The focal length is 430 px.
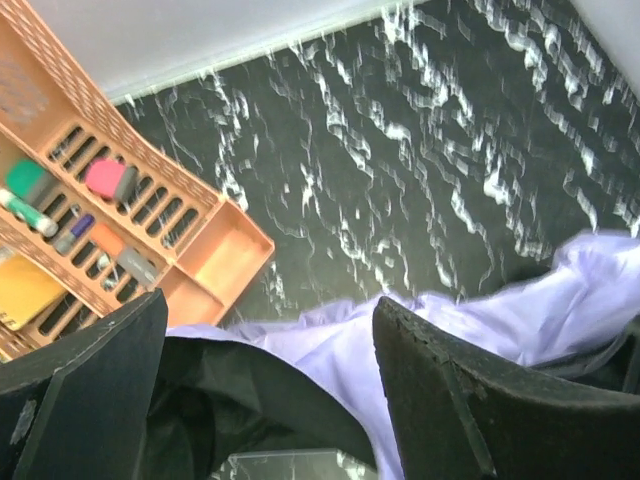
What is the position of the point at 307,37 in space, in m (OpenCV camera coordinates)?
(-0.018, -0.277, 0.593)

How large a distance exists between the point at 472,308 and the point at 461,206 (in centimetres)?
19.4

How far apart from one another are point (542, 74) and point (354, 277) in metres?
0.379

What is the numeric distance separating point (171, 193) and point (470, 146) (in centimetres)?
37.8

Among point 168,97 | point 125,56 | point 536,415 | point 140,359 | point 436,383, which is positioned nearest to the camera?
point 536,415

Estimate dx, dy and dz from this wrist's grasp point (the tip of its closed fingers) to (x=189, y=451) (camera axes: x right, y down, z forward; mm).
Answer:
(-100, 174, 232)

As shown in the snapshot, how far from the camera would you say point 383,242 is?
524mm

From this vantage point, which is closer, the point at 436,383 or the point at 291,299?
the point at 436,383

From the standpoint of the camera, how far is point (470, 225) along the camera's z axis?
1.769 ft

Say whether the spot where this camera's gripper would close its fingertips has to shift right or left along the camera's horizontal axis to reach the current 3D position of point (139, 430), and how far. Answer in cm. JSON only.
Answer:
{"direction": "left", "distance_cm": 3.1}

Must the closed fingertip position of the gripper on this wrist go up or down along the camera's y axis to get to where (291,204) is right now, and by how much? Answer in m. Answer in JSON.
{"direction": "up", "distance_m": 0.062}

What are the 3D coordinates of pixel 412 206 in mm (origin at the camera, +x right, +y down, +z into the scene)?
(110, -40, 539)

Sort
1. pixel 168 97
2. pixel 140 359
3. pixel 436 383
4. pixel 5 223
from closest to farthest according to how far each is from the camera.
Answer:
pixel 436 383 → pixel 140 359 → pixel 5 223 → pixel 168 97

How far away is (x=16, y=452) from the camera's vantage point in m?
0.059

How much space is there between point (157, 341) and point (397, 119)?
499 mm

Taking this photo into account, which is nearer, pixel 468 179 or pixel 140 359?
pixel 140 359

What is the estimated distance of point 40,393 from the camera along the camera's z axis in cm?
6.5

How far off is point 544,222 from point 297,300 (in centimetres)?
31.2

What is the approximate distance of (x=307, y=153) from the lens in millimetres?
547

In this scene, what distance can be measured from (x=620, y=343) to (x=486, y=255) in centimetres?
28.3

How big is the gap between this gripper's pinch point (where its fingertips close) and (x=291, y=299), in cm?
35.1

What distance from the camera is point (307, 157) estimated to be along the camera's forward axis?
54.5 centimetres

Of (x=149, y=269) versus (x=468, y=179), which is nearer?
(x=149, y=269)

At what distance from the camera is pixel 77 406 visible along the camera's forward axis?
77 millimetres

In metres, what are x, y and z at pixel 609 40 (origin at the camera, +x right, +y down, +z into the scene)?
(0.390, -0.270, 0.628)

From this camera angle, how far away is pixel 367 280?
50.9cm

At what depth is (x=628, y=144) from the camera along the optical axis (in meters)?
0.586
